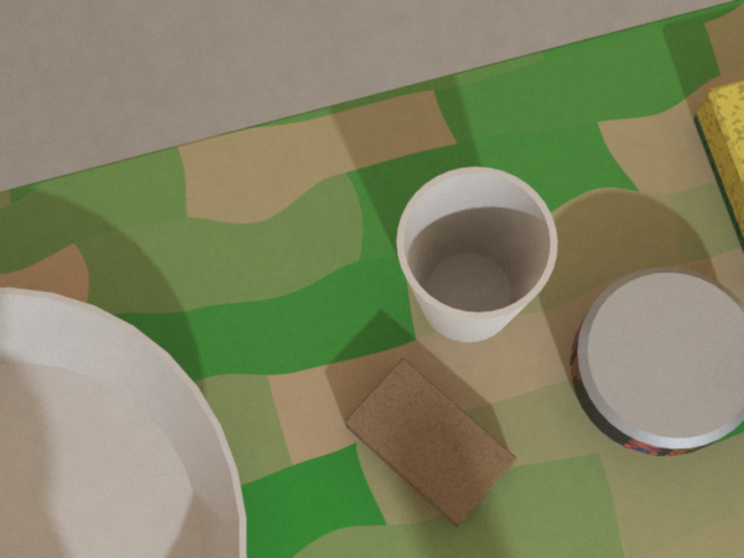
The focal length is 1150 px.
The distance between the lens and the surface at [577, 80] is 59.8 cm.
A string stretched from the surface at [183, 419] to the box at [429, 442] would measure 11.4 cm.
Measured from the camera, the can at [662, 362] is 51.9 cm away.
The photo places the surface at [133, 407] at a depth of 55.3 cm.
